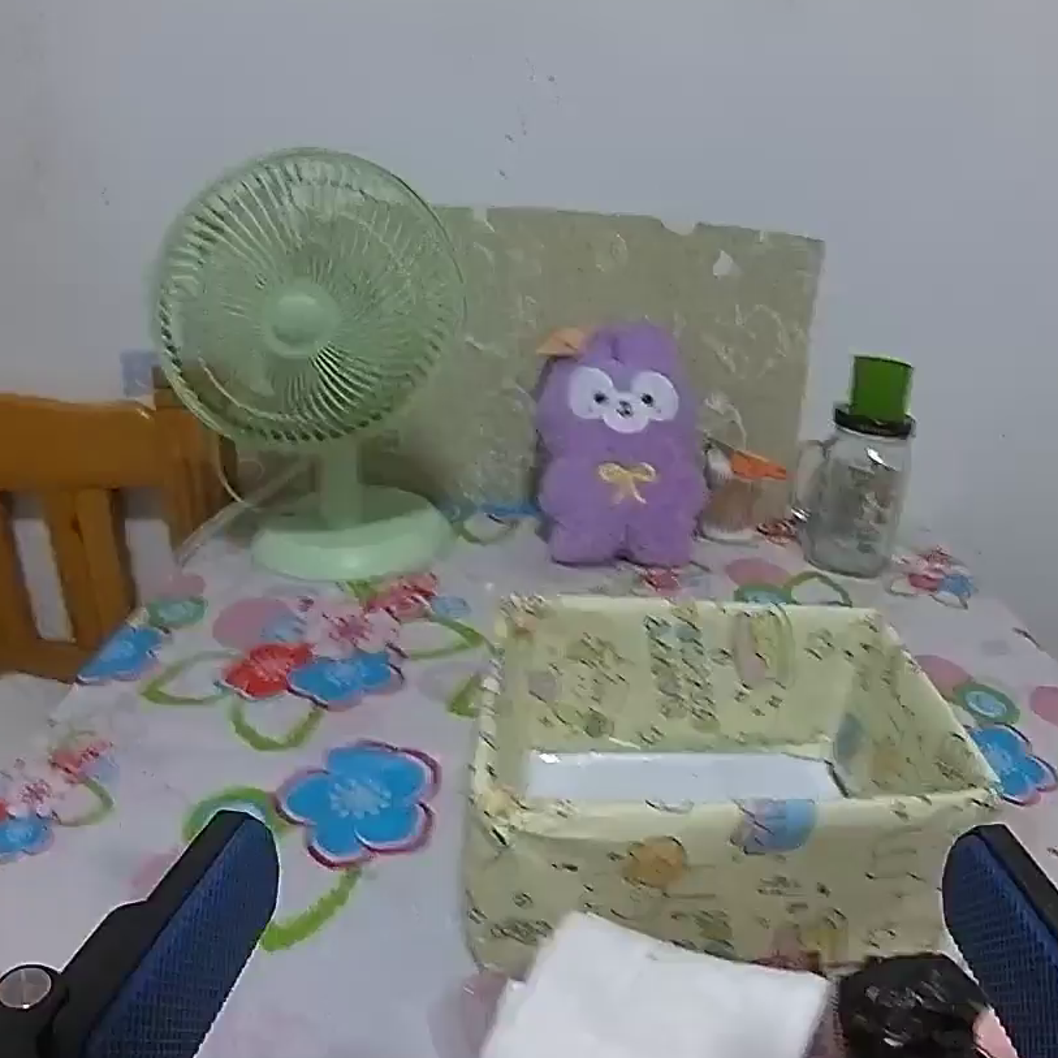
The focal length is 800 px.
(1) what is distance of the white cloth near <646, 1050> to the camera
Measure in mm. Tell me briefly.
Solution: Approximately 199 mm.
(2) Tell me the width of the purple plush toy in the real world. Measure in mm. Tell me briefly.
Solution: The purple plush toy: about 133 mm.
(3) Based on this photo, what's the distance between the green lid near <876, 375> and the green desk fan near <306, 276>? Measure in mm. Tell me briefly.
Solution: Estimated: 442 mm.
